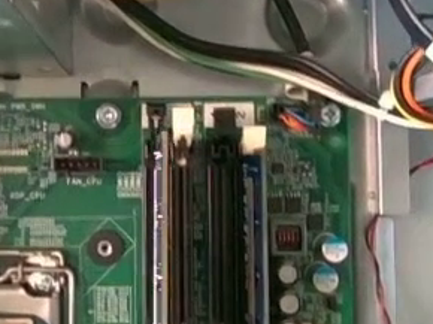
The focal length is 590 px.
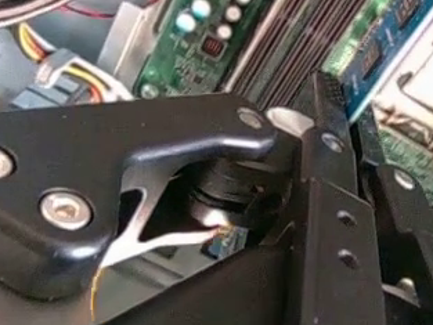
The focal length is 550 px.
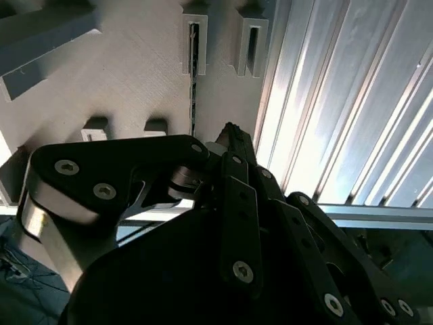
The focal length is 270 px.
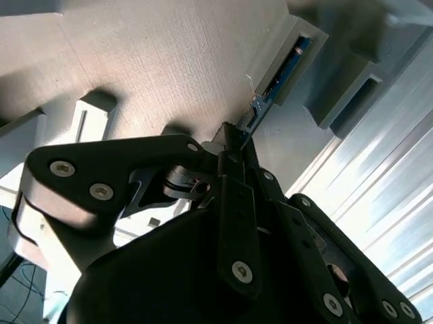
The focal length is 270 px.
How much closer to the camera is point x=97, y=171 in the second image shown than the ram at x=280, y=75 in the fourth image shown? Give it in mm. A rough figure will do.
33 mm.

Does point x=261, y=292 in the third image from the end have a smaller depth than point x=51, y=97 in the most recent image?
Yep.

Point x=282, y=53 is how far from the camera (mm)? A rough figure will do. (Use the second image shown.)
235 mm.

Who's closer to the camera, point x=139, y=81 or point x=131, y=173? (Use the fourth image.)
Point x=131, y=173.

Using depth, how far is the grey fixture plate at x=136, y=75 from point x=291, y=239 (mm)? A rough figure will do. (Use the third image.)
162 mm.

